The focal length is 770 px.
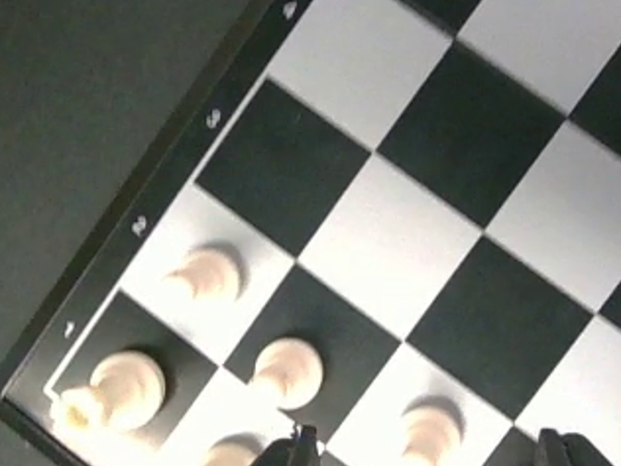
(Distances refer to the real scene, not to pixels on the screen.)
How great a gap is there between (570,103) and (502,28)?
0.023 meters

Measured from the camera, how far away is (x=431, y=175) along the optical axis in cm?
17.6

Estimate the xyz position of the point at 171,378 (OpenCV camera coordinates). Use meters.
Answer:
(-0.033, 0.035, 0.192)

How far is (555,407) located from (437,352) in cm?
3.0

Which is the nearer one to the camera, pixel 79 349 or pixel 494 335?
pixel 494 335

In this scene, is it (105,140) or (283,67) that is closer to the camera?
(283,67)

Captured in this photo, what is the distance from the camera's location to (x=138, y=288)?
7.59 inches

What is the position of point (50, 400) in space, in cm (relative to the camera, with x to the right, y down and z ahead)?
(-6.4, 4.1, 19.9)

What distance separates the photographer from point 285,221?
184 mm

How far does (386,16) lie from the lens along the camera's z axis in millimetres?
177

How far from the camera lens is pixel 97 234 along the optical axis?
0.643ft

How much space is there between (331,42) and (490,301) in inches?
2.78

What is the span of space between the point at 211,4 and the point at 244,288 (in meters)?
0.074

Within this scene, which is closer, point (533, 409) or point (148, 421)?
point (533, 409)

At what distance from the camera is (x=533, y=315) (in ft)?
0.563

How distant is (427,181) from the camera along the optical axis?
0.176 meters

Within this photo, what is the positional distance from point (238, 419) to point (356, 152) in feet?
0.228

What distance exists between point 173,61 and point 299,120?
0.044 m

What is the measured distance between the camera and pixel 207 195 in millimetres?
188

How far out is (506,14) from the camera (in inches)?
6.70

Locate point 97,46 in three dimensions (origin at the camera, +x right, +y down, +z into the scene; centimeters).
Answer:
(-5.6, -4.9, 20.9)
